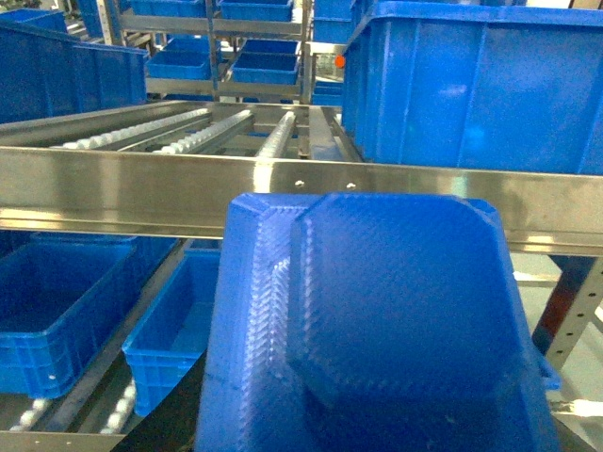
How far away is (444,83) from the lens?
39.1 centimetres

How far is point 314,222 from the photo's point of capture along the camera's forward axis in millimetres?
67

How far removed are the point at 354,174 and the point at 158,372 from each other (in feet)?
1.760

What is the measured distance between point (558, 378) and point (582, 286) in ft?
0.559

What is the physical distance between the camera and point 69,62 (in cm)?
77.9

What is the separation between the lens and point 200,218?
437 mm

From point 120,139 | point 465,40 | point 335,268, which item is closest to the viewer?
point 335,268

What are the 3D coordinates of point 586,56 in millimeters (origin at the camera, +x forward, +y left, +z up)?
(380, -277, 180)

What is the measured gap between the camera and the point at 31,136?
60.3 centimetres

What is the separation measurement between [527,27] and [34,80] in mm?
787

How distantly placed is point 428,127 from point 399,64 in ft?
0.238

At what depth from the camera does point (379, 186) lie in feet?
1.368

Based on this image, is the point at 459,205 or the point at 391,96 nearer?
the point at 459,205

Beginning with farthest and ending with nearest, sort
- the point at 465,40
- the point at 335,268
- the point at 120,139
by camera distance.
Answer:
the point at 120,139, the point at 465,40, the point at 335,268

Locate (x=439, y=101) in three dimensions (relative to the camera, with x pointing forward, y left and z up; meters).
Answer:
(0.398, -0.136, 0.141)

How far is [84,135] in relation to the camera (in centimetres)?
73.5

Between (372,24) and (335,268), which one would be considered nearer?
(335,268)

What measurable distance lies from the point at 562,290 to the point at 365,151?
52.7cm

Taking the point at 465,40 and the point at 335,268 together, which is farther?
the point at 465,40

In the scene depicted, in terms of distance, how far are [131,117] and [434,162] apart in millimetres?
768

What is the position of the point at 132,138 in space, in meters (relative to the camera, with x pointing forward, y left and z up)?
(0.750, 0.350, 0.192)

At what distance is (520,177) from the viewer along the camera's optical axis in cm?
41.0

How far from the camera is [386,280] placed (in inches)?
2.51
